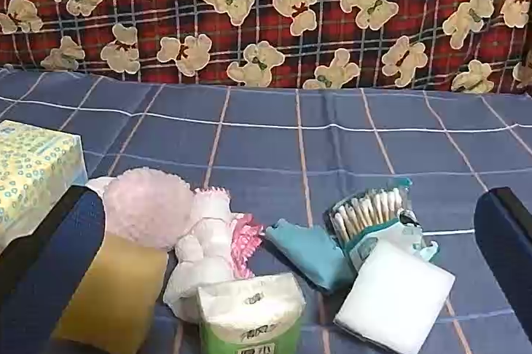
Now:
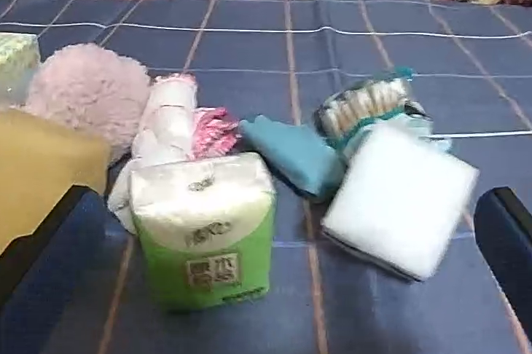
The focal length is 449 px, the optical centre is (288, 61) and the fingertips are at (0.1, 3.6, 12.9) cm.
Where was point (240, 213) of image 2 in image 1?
[281, 318]
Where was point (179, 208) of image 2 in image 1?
[239, 317]
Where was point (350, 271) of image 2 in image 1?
[354, 349]
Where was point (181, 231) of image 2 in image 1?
[239, 331]
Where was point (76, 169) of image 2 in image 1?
[146, 281]
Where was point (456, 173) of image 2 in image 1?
[439, 279]
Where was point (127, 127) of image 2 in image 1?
[175, 234]
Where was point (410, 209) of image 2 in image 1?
[402, 307]
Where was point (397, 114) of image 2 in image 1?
[395, 223]
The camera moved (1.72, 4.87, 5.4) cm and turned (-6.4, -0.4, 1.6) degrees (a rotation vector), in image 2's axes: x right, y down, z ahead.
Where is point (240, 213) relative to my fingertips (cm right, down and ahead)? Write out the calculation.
Match in image 1: (281, 318)
Lens distortion: significant, but it mostly cancels in the depth
Without the rotation = (281, 318) rotated by (6.4, 0.4, -1.6) degrees = (291, 255)
Disparity in x = 291 − 240 = 51 px
Pixels from centre = 291 − 288 = 3 px
Depth = (focal length × move right − pixels from centre × move ahead) ÷ disparity = (449 × 1.72 − 3 × 5.4) ÷ 51 = (772.28 − 16.2) ÷ 51 = 756.08 ÷ 51 = 14.8 cm
Right of the camera ≈ -1.7 cm
Down from the camera ≈ 5.2 cm
From the fingertips = (right, down, depth) − fingertips = (-1.7, 5.2, 14.8) − (0.1, 3.6, 12.9) = (-1.8, 1.6, 1.9) cm
Between the fingers? no
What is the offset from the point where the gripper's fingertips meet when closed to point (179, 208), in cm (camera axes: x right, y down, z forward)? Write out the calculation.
Match in image 1: (239, 317)
Lens distortion: significant, but it mostly cancels in the depth
Without the rotation = (239, 317) rotated by (6.4, 0.4, -1.6) degrees = (251, 255)
Disparity in x = 251 − 179 = 72 px
Pixels from centre = 251 − 288 = -37 px
Depth = (focal length × move right − pixels from centre × move ahead) ÷ disparity = (449 × 1.72 − (-37) × 5.4) ÷ 72 = (772.28 − (-199.8)) ÷ 72 = 972.08 ÷ 72 = 13.5 cm
Right of the camera ≈ -3.5 cm
Down from the camera ≈ 4.7 cm
From the fingertips = (right, down, depth) − fingertips = (-3.5, 4.7, 13.5) − (0.1, 3.6, 12.9) = (-3.6, 1.1, 0.6) cm
Between the fingers? maybe
